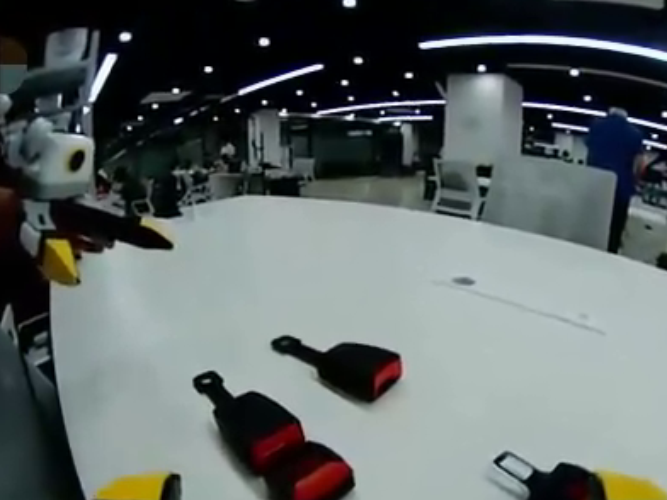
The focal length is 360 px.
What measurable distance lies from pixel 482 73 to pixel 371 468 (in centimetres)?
566.6

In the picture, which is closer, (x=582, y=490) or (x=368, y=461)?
(x=582, y=490)

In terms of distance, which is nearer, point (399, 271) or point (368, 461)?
point (368, 461)

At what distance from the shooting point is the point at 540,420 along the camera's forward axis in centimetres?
24.7

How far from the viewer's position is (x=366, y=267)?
2.160 feet

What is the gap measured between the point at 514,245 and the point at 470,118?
4756 mm

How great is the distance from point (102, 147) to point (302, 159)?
3.651m

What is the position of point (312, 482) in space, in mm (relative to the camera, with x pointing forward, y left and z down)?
(182, 16, 137)

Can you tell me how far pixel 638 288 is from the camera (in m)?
0.559

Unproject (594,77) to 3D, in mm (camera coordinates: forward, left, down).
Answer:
(3809, -3638, -2802)

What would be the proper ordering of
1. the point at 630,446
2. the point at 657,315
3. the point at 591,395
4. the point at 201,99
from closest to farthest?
the point at 630,446
the point at 591,395
the point at 657,315
the point at 201,99

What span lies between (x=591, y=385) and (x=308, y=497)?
307mm

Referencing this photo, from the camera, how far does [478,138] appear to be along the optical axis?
15.796ft

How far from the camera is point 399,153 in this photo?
6.066 meters

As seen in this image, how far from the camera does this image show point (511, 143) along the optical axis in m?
4.812

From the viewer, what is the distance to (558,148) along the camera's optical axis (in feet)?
17.104

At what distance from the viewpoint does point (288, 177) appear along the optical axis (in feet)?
17.866

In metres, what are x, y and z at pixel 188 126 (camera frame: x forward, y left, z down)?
(6.042, 2.689, -2.377)

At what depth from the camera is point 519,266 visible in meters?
0.665

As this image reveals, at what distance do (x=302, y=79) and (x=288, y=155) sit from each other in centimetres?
145.3

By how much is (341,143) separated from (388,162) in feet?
2.979

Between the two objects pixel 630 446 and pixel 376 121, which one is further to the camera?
pixel 376 121

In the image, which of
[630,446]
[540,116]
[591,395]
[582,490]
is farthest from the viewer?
[540,116]
